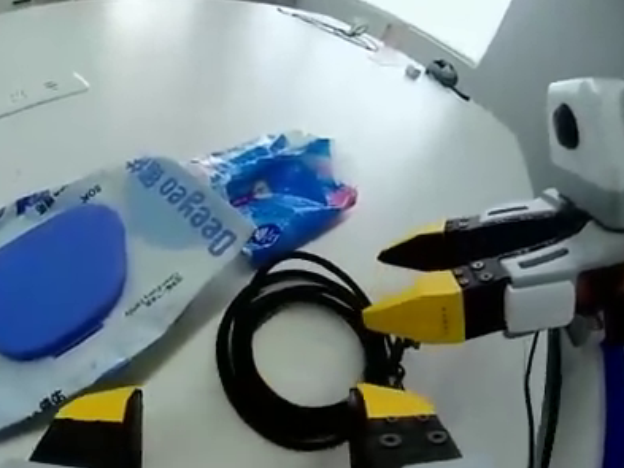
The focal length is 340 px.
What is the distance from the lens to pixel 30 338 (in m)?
0.106

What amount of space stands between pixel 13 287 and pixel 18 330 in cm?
2.5

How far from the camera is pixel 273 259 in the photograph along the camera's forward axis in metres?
0.213

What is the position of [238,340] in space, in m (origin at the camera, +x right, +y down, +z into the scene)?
(-0.037, 0.055, 0.164)

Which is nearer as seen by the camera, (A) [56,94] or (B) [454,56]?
(A) [56,94]

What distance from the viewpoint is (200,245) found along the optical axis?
0.171 metres

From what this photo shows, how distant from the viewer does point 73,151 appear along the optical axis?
0.702 ft

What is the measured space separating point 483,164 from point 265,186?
1.866ft

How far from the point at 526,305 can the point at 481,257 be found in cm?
6.8

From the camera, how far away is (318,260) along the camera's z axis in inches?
8.70

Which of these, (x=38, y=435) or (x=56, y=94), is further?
(x=56, y=94)

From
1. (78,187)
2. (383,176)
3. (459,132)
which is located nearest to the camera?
(78,187)

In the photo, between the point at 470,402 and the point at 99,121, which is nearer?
the point at 470,402

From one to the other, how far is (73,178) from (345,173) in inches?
10.08

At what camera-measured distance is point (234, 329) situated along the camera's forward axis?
16.8 centimetres

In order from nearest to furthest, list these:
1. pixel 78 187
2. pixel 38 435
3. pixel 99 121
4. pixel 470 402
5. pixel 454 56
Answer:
pixel 38 435
pixel 78 187
pixel 470 402
pixel 99 121
pixel 454 56

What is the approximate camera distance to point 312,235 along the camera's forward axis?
10.04 inches

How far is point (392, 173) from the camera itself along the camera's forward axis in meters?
0.395

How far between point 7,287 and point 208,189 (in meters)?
0.125

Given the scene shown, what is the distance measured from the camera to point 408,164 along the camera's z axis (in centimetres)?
43.6

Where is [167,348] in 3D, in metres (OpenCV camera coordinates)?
(-0.073, 0.059, 0.153)

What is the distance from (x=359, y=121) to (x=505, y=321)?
1.323ft

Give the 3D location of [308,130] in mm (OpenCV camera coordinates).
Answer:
(-1, -121, 382)
